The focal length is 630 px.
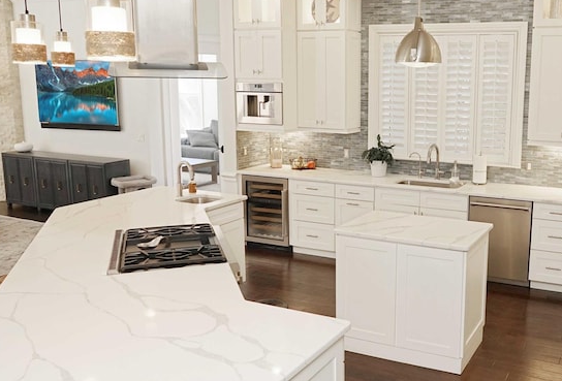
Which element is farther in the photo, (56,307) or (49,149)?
(49,149)

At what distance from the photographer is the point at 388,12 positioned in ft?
22.6

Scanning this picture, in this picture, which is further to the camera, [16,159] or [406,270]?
[16,159]

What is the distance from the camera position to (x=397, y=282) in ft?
14.4

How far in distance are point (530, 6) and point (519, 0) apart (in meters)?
0.13

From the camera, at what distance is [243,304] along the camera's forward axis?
2826mm

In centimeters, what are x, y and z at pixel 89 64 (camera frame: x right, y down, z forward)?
(-280, -184, 933)

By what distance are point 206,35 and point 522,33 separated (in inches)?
255

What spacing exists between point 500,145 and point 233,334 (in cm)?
473

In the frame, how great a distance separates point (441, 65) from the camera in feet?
21.7

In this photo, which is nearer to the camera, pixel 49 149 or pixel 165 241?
pixel 165 241

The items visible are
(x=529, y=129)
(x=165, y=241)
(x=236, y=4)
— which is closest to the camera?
(x=165, y=241)

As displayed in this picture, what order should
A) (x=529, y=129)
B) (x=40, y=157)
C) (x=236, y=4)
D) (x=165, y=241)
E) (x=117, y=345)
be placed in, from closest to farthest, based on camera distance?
(x=117, y=345)
(x=165, y=241)
(x=529, y=129)
(x=236, y=4)
(x=40, y=157)

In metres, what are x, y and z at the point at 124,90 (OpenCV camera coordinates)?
(-2.23, -1.43, 9.07)

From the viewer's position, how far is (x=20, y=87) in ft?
33.4

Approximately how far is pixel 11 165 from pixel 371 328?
721 centimetres

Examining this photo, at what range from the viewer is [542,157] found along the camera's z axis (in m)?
6.30

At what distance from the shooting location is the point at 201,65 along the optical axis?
3.79 meters

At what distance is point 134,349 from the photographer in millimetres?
2381

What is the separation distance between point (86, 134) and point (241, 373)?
8107 mm

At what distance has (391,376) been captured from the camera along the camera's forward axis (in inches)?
169

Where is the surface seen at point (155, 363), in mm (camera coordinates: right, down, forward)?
(-446, 617, 2259)

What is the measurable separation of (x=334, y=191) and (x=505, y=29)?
2.38 m
